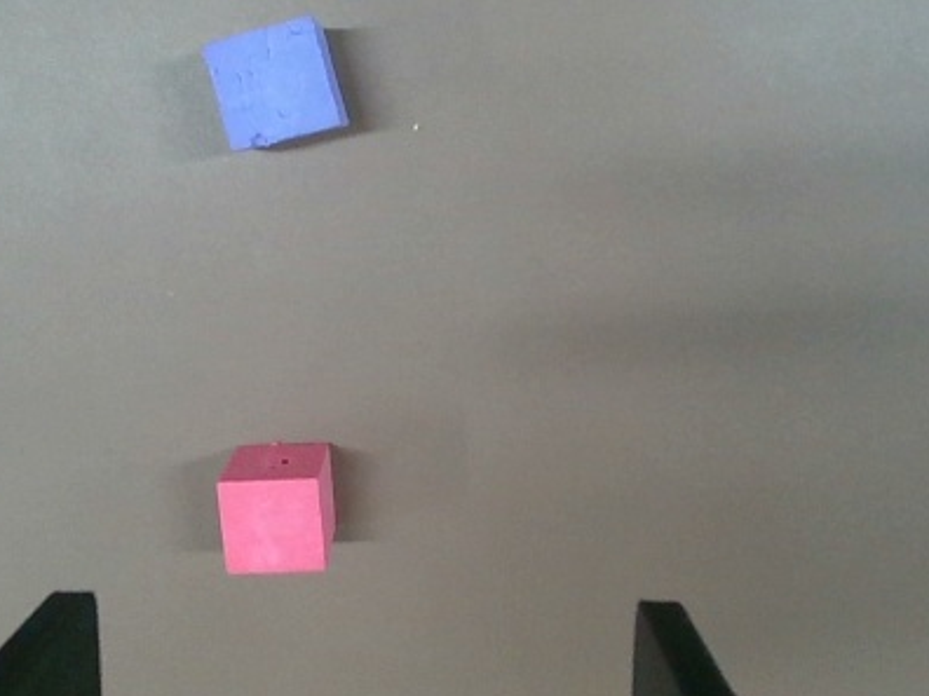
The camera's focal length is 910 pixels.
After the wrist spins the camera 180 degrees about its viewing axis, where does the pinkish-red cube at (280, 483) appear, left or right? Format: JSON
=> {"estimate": "right"}
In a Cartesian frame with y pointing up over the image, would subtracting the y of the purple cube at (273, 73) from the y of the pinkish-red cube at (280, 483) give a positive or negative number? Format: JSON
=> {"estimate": "negative"}
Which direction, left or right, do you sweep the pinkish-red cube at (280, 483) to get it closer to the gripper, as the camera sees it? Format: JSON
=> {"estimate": "right"}
